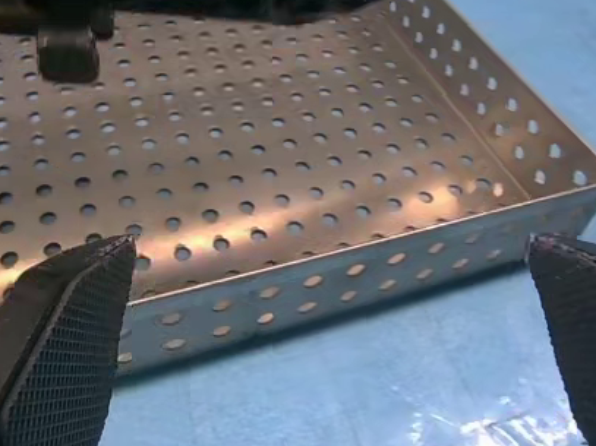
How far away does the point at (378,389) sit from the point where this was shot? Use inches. I'd estimate 7.9 inches.
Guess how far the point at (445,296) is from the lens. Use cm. 22.8 centimeters, roughly.
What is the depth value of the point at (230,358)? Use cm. Close to 19.9 centimeters.
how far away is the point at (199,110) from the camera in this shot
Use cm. Roughly 26.9 centimeters from the viewpoint.
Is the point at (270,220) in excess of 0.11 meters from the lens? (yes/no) yes
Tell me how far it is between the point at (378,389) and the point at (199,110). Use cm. Roughly 14.8 centimeters in a straight line.
